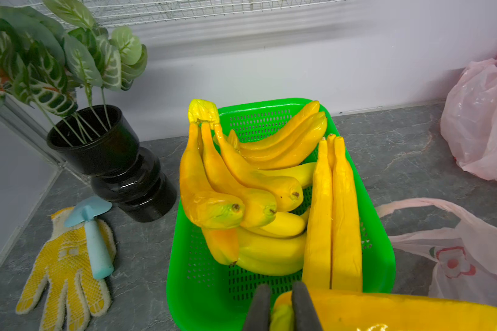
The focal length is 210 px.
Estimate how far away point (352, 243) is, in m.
0.214
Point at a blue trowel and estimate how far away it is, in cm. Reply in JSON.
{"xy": [94, 206], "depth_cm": 38.8}
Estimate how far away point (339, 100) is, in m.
0.558
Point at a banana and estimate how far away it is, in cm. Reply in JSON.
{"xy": [259, 201], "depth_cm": 16.5}
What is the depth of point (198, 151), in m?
0.286
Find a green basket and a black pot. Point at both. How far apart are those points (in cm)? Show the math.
Green basket: at (210, 290), depth ≈ 28.8 cm
Black pot: at (122, 168), depth ≈ 31.0 cm
Offset across the image ≈ 21.3 cm
Depth offset = 31.0 − 28.8 = 2.2 cm
Straight-line distance = √(offset across the image² + depth offset²) = √(21.3² + 2.2²) = 21.4 cm
